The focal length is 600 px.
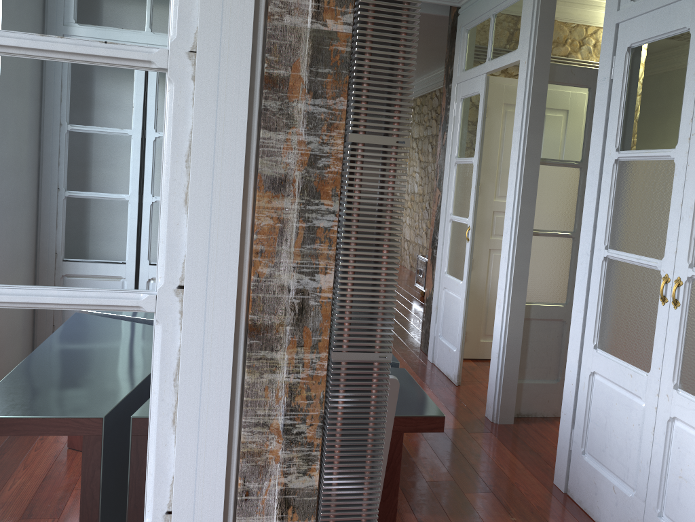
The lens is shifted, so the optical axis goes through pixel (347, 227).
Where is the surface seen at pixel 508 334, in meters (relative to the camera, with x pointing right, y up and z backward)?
(0.96, -0.64, -3.59)

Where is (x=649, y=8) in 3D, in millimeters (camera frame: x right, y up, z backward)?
(1233, 891, -2451)

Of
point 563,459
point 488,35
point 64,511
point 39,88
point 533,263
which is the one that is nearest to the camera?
point 39,88

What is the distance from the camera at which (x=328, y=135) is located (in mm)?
1087

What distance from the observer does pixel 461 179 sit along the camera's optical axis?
4427 millimetres

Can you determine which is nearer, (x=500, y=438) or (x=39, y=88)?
(x=39, y=88)

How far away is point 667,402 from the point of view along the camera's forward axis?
2.24 m

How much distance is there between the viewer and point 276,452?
113cm

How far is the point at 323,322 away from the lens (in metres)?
1.12

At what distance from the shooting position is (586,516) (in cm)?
267

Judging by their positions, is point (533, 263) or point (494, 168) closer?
point (533, 263)

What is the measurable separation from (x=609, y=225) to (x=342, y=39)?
2001 millimetres

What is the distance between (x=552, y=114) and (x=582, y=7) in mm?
1731

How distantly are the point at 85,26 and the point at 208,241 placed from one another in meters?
0.42

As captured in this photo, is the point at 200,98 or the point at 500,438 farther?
the point at 500,438

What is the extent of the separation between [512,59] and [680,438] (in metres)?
2.33

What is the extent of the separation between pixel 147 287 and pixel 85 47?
43 centimetres

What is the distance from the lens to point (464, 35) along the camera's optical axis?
14.8 feet

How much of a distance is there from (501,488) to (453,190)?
7.51 feet

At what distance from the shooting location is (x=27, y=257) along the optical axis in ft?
3.44

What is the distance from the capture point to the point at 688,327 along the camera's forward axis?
2182mm

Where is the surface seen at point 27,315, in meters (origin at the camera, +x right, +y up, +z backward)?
(-0.56, -0.16, -1.06)

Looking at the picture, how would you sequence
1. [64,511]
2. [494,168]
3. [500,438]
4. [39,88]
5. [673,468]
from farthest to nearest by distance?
[494,168] > [500,438] > [673,468] > [64,511] > [39,88]
